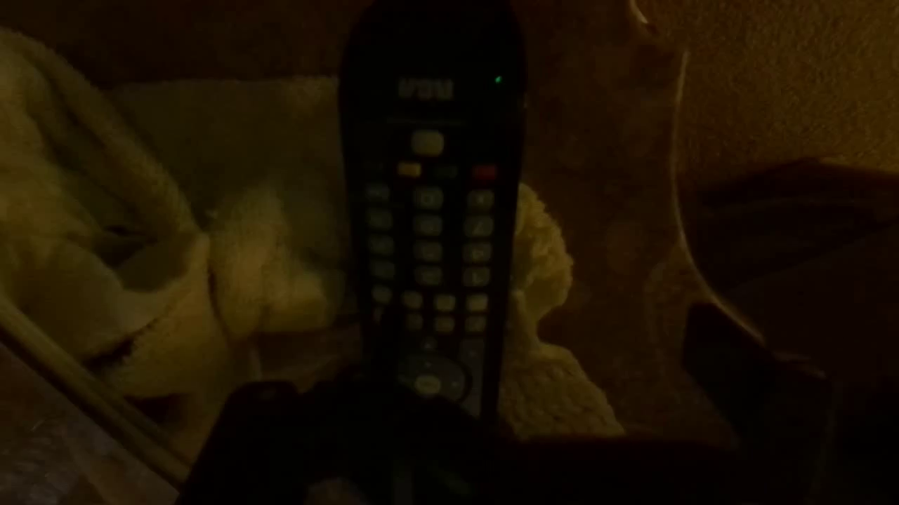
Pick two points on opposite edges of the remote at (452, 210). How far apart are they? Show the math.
Real size: about 4.6 cm
Edge pixels: (349, 207), (515, 213)
Size in pixels = sqrt((515 - 349)^2 + (213 - 207)^2) = 166 px
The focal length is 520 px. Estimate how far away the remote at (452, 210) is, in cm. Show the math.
Distance from the camera = focal length * real size / size in pixels = 520 * 4.6 / 166 = 14.4 cm
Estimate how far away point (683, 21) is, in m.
0.622
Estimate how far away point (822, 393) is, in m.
0.106
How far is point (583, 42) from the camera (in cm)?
15.8
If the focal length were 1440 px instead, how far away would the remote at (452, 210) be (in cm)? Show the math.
Distance from the camera = focal length * real size / size in pixels = 1440 * 4.6 / 166 = 39.9 cm
